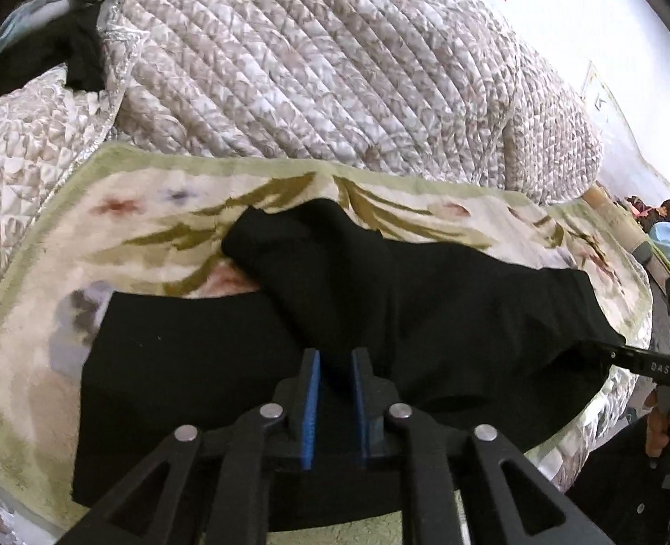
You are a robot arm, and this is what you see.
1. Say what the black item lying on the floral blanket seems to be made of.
Soft woven fabric.
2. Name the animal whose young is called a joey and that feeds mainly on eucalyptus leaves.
The koala.
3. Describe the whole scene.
A piece of black cloth lies loosely folded on a floral blanket with a green border, with a shiny quilted cover behind it. A dark gripper reaches in from the bottom, and another black tool with part of a hand near it is at the right edge.
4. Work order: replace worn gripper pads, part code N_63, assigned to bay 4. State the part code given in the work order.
The part code is N_63.
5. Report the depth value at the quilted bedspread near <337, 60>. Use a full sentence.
The quilted bedspread near <337, 60> has a depth from the camera of 0.391 m.
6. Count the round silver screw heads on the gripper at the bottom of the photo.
Four screw heads.
